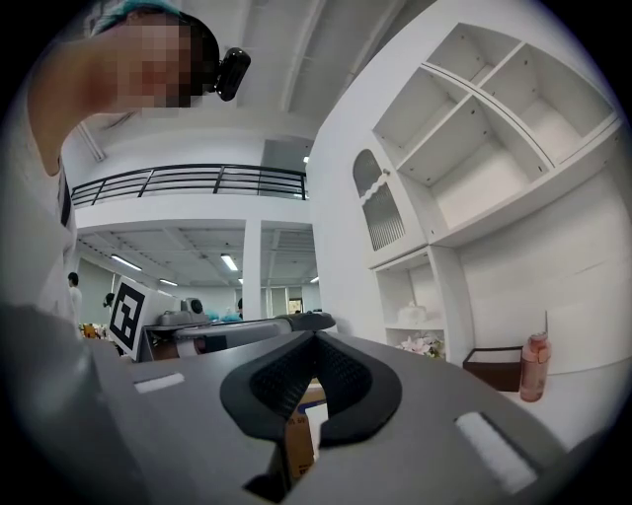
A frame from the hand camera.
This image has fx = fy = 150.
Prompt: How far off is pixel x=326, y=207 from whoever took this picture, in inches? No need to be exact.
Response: 71 inches

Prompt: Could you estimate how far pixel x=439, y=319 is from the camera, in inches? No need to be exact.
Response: 16 inches

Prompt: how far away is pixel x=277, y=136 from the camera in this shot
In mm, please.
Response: 3006 millimetres

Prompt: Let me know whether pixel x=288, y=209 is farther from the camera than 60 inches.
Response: yep

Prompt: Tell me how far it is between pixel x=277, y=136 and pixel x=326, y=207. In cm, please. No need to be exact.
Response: 279 centimetres

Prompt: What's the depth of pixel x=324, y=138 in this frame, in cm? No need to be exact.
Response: 187 centimetres

